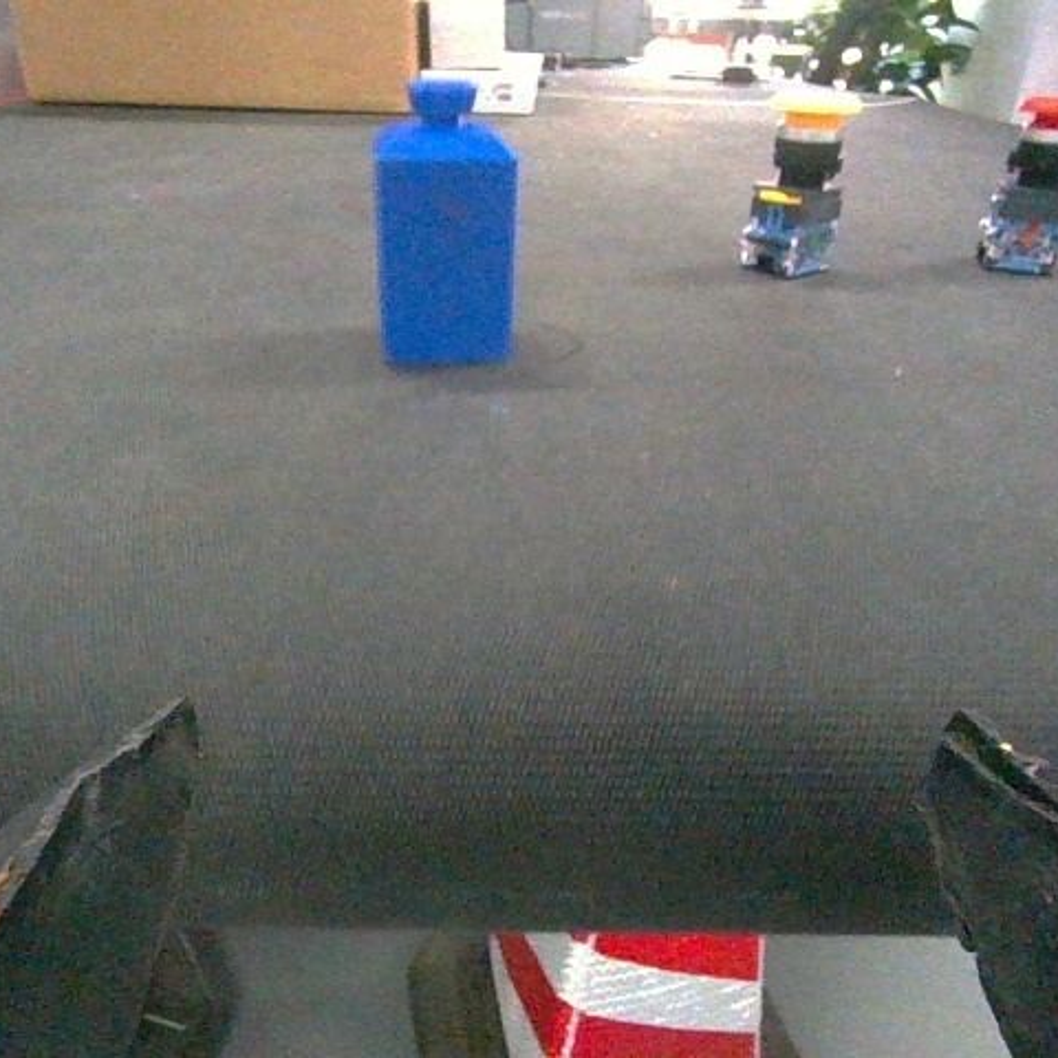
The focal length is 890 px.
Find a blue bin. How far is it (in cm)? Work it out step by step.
Position in the image: (446, 170)
Opposite edges: (446, 82), (446, 364)
Apparent size = 364 - 82 = 282 px
Actual size: about 9.2 cm
Distance from the camera = focal length * actual size / apparent size = 890 * 9.2 / 282 = 29.0 cm
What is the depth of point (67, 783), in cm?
8.0
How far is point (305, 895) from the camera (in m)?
0.181
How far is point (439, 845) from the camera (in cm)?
17.6
